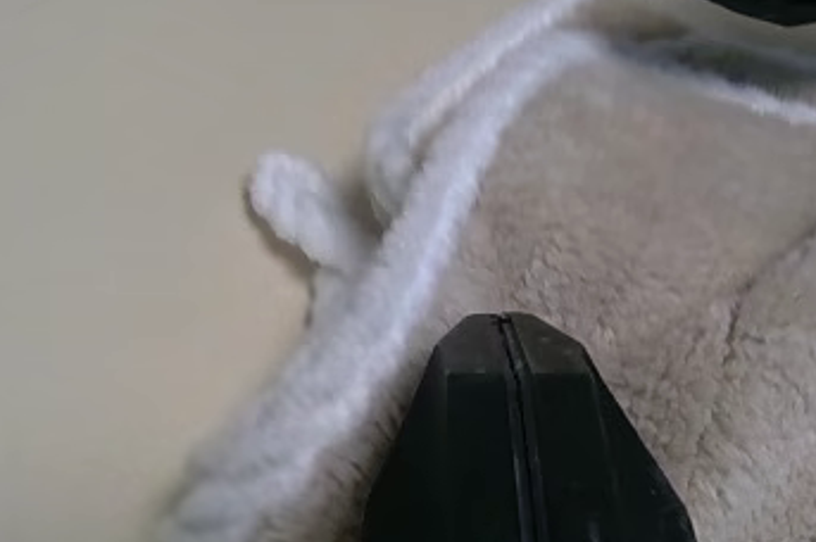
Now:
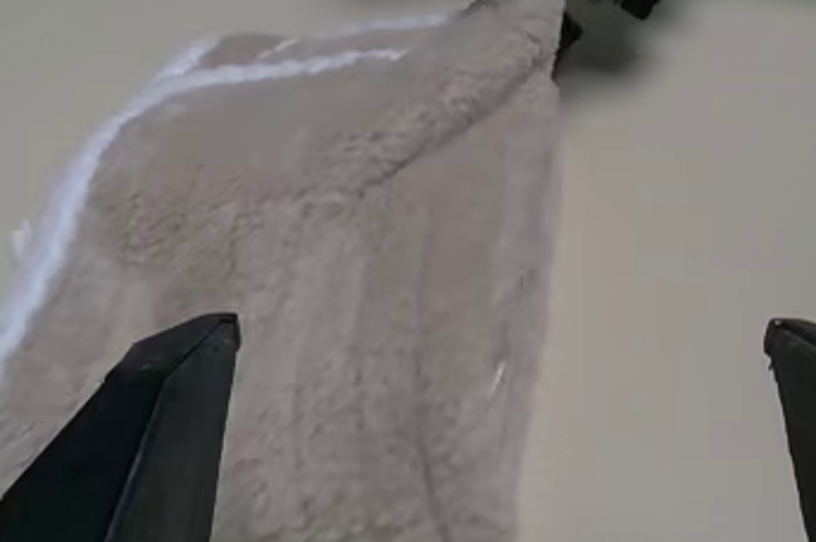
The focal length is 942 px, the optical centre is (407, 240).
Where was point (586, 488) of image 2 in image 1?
out of view
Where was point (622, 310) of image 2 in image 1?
out of view
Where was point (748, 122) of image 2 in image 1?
out of view
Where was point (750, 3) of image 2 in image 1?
out of view
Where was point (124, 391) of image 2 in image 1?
on the gripper
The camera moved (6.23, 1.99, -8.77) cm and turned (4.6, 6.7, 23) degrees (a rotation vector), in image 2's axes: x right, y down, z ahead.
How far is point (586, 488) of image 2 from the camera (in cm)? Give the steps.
In image 1: out of view, so can't triangulate
Depth by eye ≈ 21.3 cm
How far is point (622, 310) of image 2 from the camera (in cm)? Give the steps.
In image 1: out of view, so can't triangulate
Depth by eye ≈ 25.5 cm
